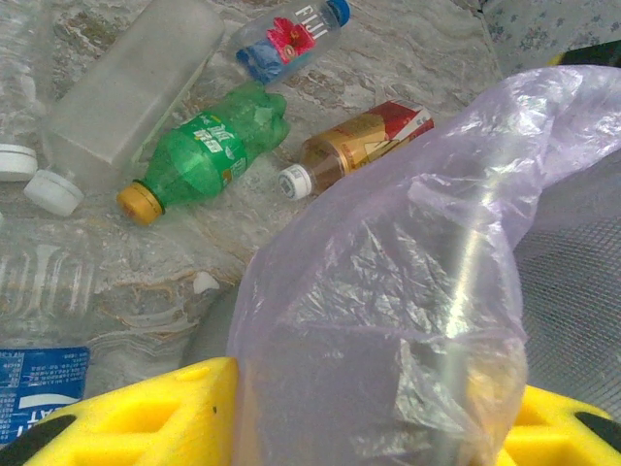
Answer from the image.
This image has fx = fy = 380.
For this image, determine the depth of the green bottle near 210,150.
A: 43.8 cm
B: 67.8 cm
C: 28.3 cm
C
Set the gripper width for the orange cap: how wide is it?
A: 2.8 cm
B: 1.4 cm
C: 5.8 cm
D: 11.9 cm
A
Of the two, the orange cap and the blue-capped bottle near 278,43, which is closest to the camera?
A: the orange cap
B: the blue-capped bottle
A
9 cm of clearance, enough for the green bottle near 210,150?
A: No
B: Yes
B
